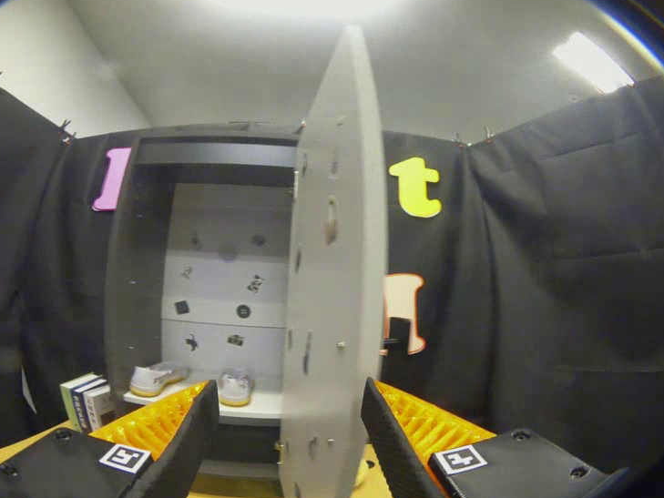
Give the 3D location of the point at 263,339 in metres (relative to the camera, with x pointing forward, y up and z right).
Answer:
(0.766, -0.282, -0.184)

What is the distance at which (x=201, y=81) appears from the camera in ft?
6.484

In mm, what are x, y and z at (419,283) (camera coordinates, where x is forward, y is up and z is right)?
(976, -130, 297)

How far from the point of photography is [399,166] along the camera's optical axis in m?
1.086

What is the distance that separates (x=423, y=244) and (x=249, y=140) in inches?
27.55

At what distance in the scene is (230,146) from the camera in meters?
0.562

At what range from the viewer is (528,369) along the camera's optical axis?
72.2 cm

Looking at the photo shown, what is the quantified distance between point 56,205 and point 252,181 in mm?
795

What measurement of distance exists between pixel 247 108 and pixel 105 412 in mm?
2750

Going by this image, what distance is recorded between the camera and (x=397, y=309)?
946mm

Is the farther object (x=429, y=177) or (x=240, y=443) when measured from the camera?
(x=429, y=177)

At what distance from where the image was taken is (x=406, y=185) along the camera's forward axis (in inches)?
42.02

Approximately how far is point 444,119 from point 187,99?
229.7 centimetres

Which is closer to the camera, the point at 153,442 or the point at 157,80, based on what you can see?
the point at 153,442

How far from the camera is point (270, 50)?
169.1 centimetres

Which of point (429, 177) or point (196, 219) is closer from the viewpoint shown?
point (196, 219)

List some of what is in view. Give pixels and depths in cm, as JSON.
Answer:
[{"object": "shoe cabinet", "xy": [205, 292], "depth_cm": 75.6}]

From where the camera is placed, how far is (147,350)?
58.3cm
